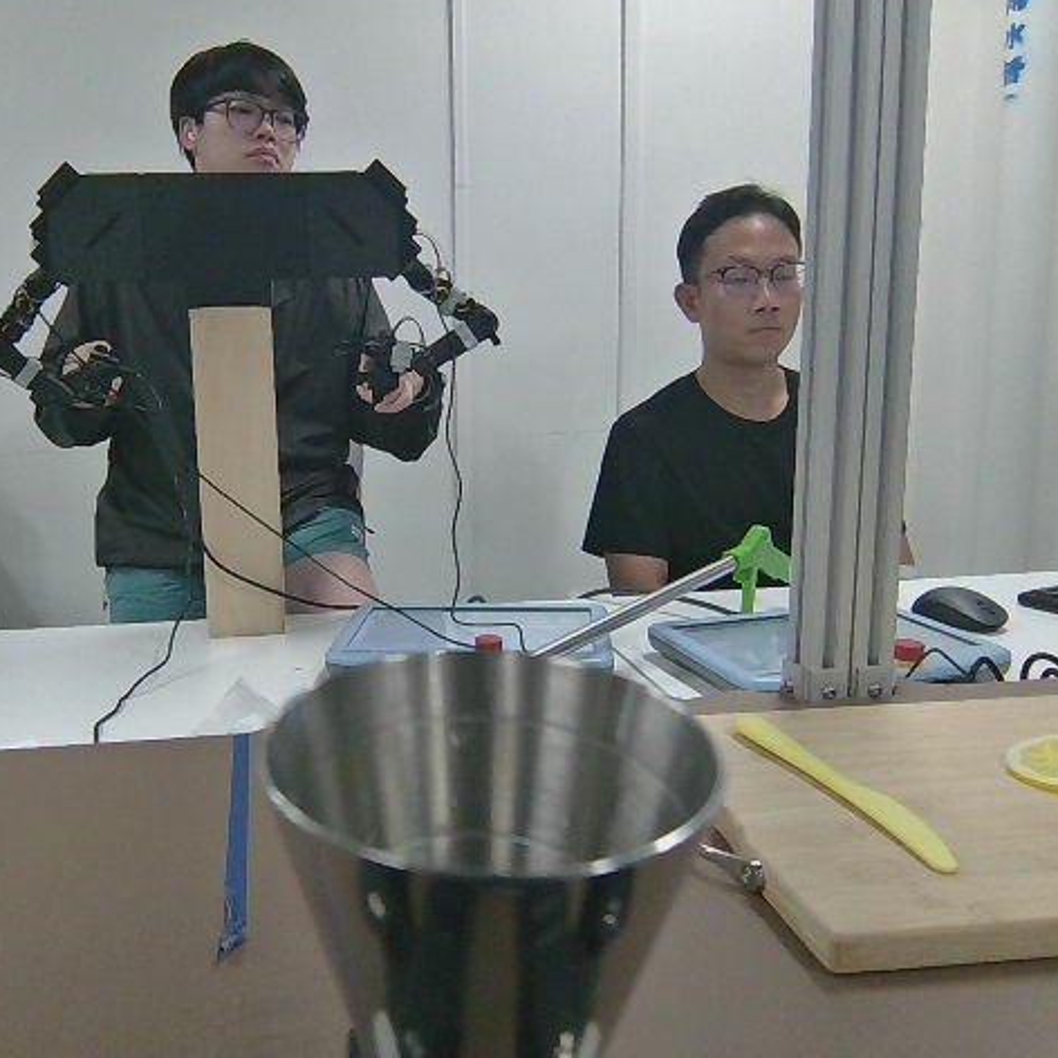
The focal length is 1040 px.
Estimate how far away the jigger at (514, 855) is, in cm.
21.8
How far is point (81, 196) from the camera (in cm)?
117.0
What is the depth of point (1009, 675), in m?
1.057
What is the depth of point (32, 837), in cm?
53.5
